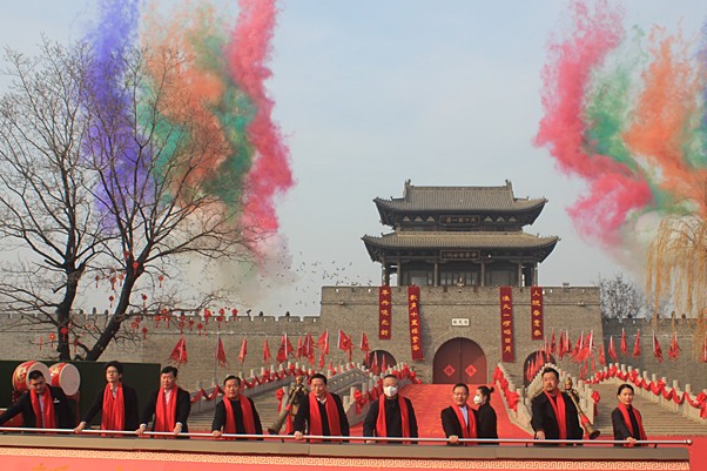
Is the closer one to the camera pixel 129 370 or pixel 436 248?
pixel 129 370

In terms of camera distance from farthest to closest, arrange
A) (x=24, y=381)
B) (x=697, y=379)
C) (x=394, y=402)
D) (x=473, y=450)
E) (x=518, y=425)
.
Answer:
(x=697, y=379) → (x=518, y=425) → (x=24, y=381) → (x=394, y=402) → (x=473, y=450)

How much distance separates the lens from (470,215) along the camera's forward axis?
35.8m

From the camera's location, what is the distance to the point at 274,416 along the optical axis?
18.7 m

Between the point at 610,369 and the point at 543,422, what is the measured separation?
20070 mm

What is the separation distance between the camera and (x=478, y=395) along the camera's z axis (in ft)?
23.9

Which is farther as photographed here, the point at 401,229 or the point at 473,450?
the point at 401,229

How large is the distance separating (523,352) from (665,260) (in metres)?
16.4

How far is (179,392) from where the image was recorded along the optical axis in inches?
239

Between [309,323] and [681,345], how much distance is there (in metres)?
14.5

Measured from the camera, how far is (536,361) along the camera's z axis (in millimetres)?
30692

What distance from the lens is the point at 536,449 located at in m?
4.90

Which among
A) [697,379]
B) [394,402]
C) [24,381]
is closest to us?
[394,402]

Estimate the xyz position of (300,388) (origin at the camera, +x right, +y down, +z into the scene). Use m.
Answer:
(-0.43, 1.23, 6.49)

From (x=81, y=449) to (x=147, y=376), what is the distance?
13.4 m

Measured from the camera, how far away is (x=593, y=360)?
30.1 metres

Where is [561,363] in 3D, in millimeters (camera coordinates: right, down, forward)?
(7921, 4864, 30082)

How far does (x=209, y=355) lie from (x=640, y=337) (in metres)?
16.9

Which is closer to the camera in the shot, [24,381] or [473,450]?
[473,450]

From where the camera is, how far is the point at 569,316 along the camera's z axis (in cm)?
3106

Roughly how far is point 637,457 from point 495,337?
26.7 meters

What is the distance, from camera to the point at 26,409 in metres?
6.23

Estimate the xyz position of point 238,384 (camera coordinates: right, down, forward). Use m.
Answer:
(-0.85, 1.12, 6.04)
